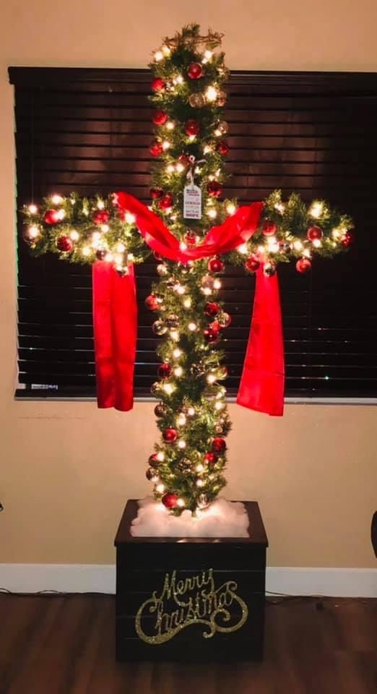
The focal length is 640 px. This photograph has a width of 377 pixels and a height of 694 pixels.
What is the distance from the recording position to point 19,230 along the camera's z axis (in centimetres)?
284

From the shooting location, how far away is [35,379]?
2.89 meters

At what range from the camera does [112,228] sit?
7.55 feet

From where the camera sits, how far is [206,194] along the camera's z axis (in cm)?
231

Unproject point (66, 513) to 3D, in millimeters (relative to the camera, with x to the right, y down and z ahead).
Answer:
(-560, 762, 2938)

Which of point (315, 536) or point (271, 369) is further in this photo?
point (315, 536)

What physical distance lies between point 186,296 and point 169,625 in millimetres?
1232

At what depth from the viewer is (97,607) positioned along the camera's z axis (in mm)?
2811

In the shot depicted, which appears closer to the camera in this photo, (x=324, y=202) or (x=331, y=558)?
(x=324, y=202)

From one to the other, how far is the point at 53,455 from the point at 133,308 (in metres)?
0.89

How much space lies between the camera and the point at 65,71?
2.75 metres

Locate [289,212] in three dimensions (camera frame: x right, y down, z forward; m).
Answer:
(0.36, -0.47, 2.27)

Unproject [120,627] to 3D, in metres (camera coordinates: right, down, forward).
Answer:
(-0.26, 1.05, 2.41)

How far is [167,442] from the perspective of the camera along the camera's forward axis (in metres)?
2.39

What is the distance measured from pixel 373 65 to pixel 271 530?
2.11 meters

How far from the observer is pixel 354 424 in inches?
115

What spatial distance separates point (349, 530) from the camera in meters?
2.95

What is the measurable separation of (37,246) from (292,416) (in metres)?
1.36

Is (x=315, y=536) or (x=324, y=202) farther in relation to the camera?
(x=315, y=536)

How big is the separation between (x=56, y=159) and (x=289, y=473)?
175cm

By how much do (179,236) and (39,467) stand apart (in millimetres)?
1287
